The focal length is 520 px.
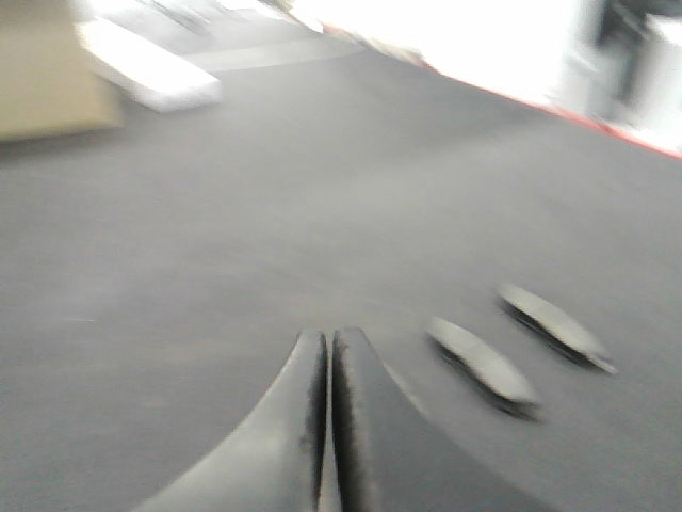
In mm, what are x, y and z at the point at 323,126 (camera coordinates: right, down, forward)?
(-12, -198, 969)

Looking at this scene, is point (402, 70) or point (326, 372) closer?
point (326, 372)

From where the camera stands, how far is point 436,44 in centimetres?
133.0

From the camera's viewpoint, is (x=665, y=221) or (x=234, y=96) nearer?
(x=665, y=221)

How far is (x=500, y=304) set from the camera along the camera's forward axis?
532mm

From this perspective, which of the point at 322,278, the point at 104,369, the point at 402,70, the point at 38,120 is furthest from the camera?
the point at 402,70

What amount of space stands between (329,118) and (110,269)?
0.550 meters

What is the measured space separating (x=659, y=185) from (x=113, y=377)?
75.3cm

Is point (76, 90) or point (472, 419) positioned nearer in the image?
point (472, 419)

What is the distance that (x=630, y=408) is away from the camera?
1.396 ft

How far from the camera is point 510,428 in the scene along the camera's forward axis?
40.8cm

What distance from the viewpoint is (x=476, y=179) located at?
780mm

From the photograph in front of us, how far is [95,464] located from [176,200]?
0.404 m

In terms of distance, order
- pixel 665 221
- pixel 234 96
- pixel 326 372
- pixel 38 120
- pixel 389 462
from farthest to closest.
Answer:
pixel 234 96
pixel 38 120
pixel 665 221
pixel 326 372
pixel 389 462

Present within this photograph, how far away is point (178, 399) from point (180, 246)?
0.231 meters

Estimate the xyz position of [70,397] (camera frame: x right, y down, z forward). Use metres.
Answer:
(-0.210, 0.132, 0.430)

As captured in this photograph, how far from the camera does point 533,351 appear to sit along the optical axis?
0.477m

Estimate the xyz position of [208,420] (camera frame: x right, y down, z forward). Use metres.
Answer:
(-0.095, 0.145, 0.411)

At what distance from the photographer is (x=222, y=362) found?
0.463 metres

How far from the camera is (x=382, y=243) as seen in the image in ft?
2.061

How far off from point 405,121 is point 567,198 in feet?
1.192

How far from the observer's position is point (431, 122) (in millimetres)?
989

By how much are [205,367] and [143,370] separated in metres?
0.052
